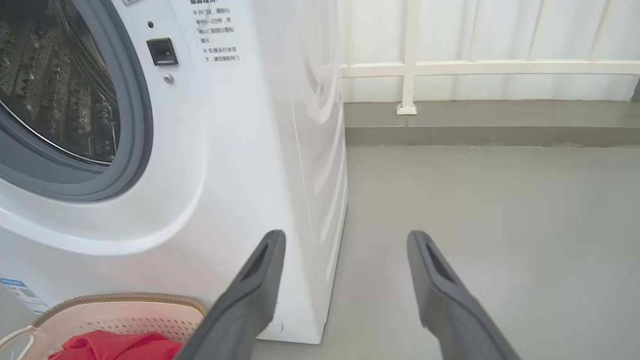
**camera to the surface at 548,318 longer than camera to the steel drum located at 42,71?**
No

**Looking at this photo, is the surface at 436,141 or the surface at 34,156 farther from where the picture was taken? Reply in plain English.**
The surface at 436,141.

**The surface at 561,179 nearer to the lens than the surface at 522,109?**
Yes

**Along the viewing direction, how far away is the surface at 158,318? A rough figure will do. Reply in plain English.**
It's 48 cm away.

**Where along the depth axis is the surface at 503,187, counting from the camera? A rough figure will do. Reply in plain English.**
Roughly 85 cm from the viewpoint.

